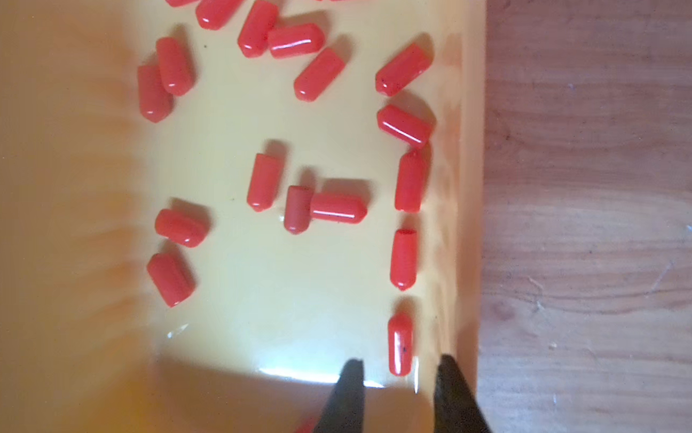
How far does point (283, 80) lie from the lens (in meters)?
0.163

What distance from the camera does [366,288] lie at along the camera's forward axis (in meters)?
0.171

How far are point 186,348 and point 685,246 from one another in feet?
0.766

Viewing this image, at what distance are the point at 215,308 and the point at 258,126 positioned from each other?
85mm

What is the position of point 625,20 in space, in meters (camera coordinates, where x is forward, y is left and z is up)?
(0.125, -0.116, 0.075)

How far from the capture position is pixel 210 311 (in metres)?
0.193

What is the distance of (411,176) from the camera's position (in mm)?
152

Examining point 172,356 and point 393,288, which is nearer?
point 393,288

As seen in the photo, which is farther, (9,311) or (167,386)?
(167,386)

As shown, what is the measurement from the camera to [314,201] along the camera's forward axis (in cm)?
16.7

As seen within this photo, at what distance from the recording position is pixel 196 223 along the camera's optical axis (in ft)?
0.610

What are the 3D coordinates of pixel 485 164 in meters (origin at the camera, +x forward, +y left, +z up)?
(0.149, -0.062, 0.022)

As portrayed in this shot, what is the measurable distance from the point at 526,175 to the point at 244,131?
12.9 centimetres

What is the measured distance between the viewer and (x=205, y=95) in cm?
17.4

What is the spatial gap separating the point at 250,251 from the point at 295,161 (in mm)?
46

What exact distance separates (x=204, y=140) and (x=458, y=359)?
0.470ft

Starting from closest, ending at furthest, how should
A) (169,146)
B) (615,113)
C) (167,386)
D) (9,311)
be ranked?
(615,113) → (9,311) → (169,146) → (167,386)

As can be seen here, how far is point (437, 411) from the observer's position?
0.092 m

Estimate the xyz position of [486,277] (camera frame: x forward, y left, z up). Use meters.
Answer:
(0.157, -0.064, -0.025)

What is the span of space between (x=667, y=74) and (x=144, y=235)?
245 mm

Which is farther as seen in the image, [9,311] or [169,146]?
[169,146]

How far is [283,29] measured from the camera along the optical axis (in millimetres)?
155

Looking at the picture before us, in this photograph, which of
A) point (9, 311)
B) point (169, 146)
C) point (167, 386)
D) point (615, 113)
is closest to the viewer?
point (615, 113)
